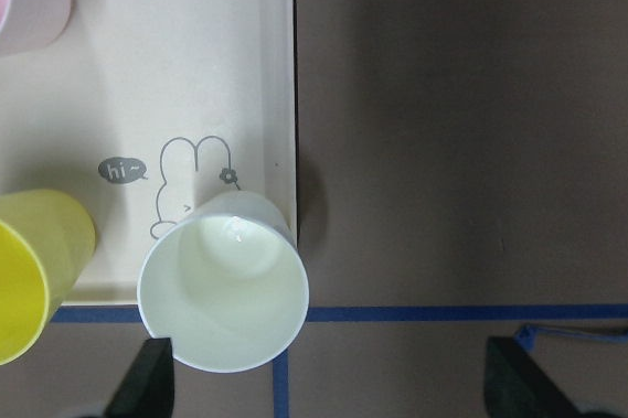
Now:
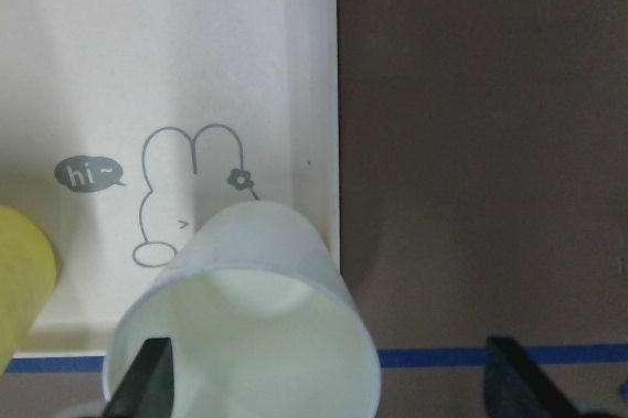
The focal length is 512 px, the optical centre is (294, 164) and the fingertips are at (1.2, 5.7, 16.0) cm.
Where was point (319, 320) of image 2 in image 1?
[280, 275]
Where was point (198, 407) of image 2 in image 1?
[196, 324]
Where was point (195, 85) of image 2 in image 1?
[199, 108]
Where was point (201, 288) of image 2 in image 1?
[198, 255]
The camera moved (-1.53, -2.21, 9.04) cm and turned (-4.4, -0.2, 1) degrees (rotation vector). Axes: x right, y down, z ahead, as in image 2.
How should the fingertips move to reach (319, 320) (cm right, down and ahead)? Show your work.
Match in image 1: (280, 275)
Lens distortion: small
Without the rotation = (280, 275) rotated by (4.4, 0.2, -1) degrees = (284, 235)
Disparity in y = 235 − 320 = -85 px
Pixels from centre = 235 − 164 = 71 px
Depth = (focal length × move down − pixels from centre × move ahead) ÷ disparity = (512 × (-2.21) − 71 × 9.04) ÷ (-85) = (-1131.52 − 641.84) ÷ (-85) = -1773.36 ÷ (-85) = 20.9 cm
Right of the camera = (x − centre x) × depth ÷ focal length = (319 − 294) × 20.9 ÷ 512 = 1.0 cm
Down from the camera = (y − centre y) × depth ÷ focal length = (320 − 164) × 20.9 ÷ 512 = 6.4 cm
Offset = (right, down, depth) − fingertips = (1.0, 6.4, 20.9) − (1.2, 5.7, 16.0) = (-0.2, 0.7, 4.9) cm
Is that point where the fingertips would close? no
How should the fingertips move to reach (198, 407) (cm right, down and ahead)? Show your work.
Match in image 1: (196, 324)
Lens distortion: small
Without the rotation = (196, 324) rotated by (4.4, 0.2, -1) degrees = (202, 283)
Disparity in y = 283 − 407 = -124 px
Pixels from centre = 283 − 164 = 119 px
Depth = (focal length × move down − pixels from centre × move ahead) ÷ disparity = (512 × (-2.21) − 119 × 9.04) ÷ (-124) = (-1131.52 − 1075.76) ÷ (-124) = -2207.28 ÷ (-124) = 17.8 cm
Right of the camera = (x − centre x) × depth ÷ focal length = (198 − 294) × 17.8 ÷ 512 = -3.3 cm
Down from the camera = (y − centre y) × depth ÷ focal length = (407 − 164) × 17.8 ÷ 512 = 8.4 cm
Offset = (right, down, depth) − fingertips = (-3.3, 8.4, 17.8) − (1.2, 5.7, 16.0) = (-4.5, 2.7, 1.8) cm
Is that point where the fingertips would close? no
